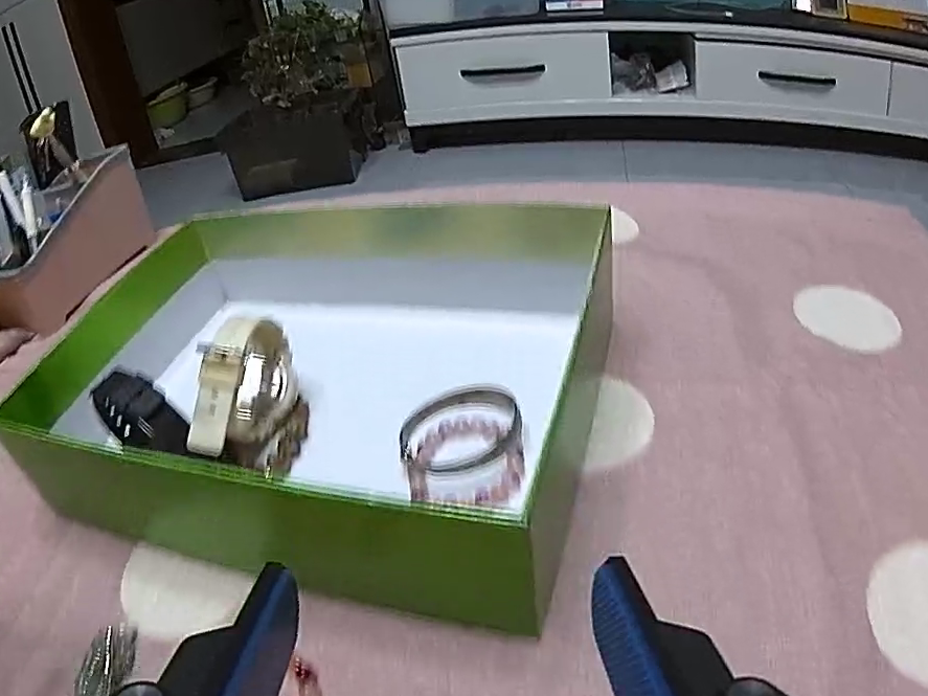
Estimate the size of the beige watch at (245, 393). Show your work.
Physical size ≈ 6.1 cm
Opposite edges: (239, 443), (255, 317)
Apparent size = √((255 - 239)² + (443 - 317)²) = 127 px
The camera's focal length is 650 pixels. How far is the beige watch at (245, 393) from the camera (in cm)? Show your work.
Distance = focal length × physical size / apparent size = 650 × 6.1 / 127 = 31.2 cm
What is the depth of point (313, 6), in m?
1.68
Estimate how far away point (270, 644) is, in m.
0.10
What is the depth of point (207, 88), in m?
3.11
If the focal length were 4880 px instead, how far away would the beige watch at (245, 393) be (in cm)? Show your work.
Distance = focal length × physical size / apparent size = 4880 × 6.1 / 127 = 234.4 cm
